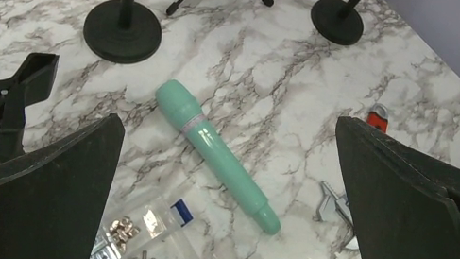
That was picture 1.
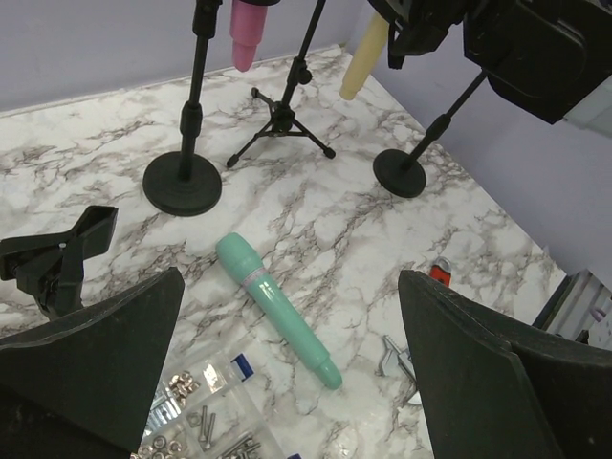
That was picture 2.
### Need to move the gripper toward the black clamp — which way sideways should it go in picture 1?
left

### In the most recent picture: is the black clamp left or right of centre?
left

